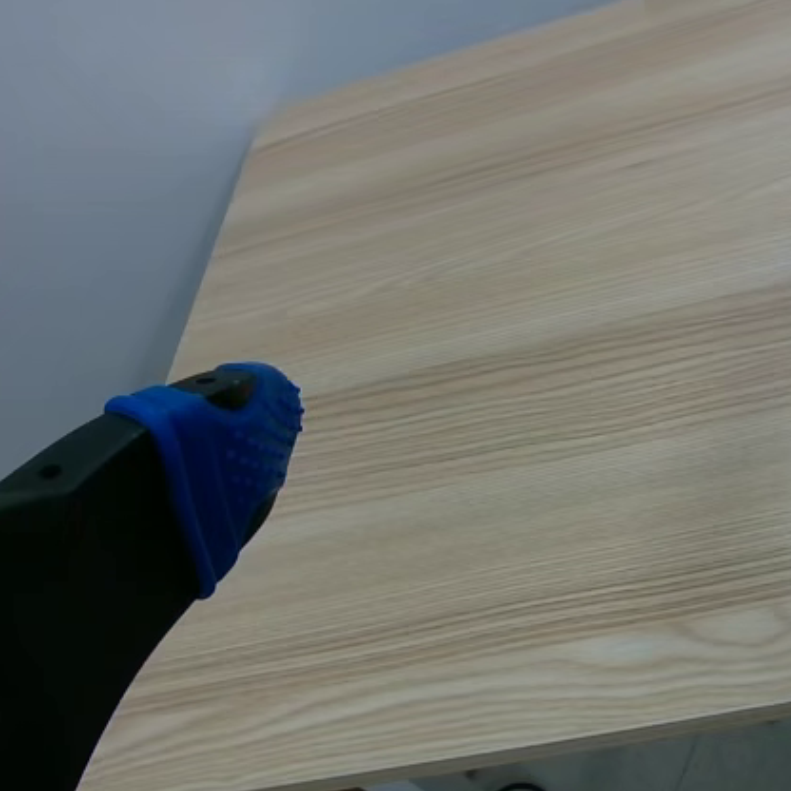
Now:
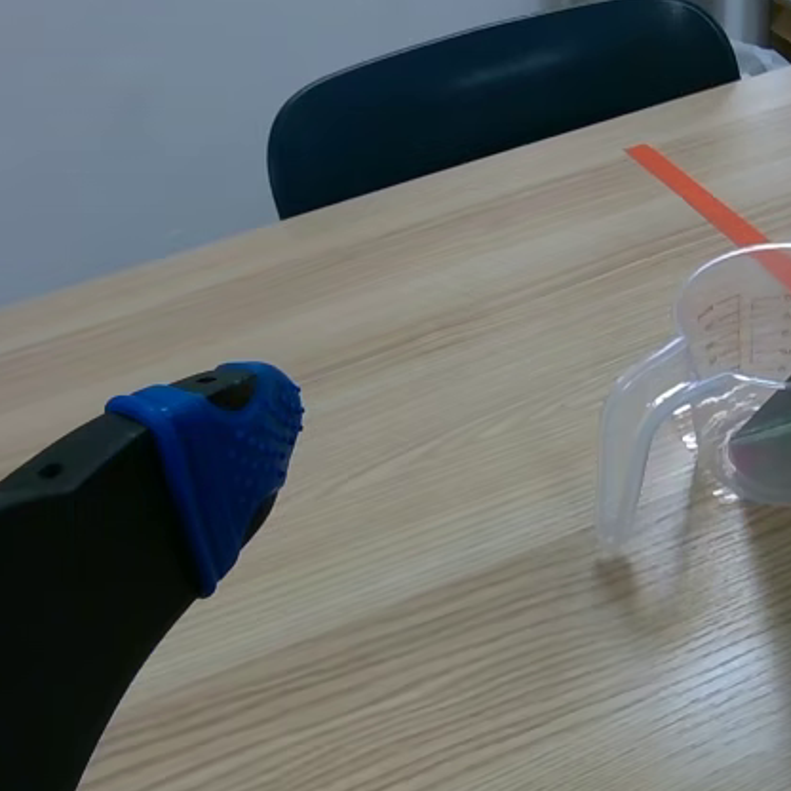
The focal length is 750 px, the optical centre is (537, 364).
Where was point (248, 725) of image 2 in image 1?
[694, 343]
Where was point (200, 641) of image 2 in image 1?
[643, 289]
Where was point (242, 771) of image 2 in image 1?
[695, 369]
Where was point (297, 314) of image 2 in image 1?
[680, 66]
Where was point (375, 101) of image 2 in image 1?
out of view
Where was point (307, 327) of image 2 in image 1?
[691, 76]
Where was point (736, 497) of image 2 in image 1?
out of view
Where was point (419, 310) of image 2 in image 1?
out of view
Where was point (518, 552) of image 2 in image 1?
out of view
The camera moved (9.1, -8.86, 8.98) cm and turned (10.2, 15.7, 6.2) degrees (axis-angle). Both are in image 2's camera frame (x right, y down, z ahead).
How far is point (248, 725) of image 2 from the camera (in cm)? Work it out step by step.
In image 1: (694, 343)
Lens distortion: small
Without the rotation = (694, 343) rotated by (-10.2, -15.7, -6.2) degrees = (491, 471)
Parallax in y = 471 - 725 = -254 px
Pixels from centre = 471 - 364 = 107 px
Depth = (focal length * move down - pixels from centre * move ahead) / parallax = (750 * (-8.86) - 107 * 8.98) / (-254) = (-6645 - 960.86) / (-254) = -7605.86 / (-254) = 29.9 cm
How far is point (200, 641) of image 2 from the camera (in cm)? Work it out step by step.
In image 1: (643, 289)
Lens distortion: small
Without the rotation = (643, 289) rotated by (-10.2, -15.7, -6.2) degrees = (435, 424)
Parallax in x = 435 - 200 = 235 px
Pixels from centre = 435 - 537 = -102 px
Depth = (focal length * move right - pixels from centre * move ahead) / parallax = (750 * 9.1 - (-102) * 8.98) / 235 = (6825 - (-915.96)) / 235 = 7740.96 / 235 = 32.9 cm
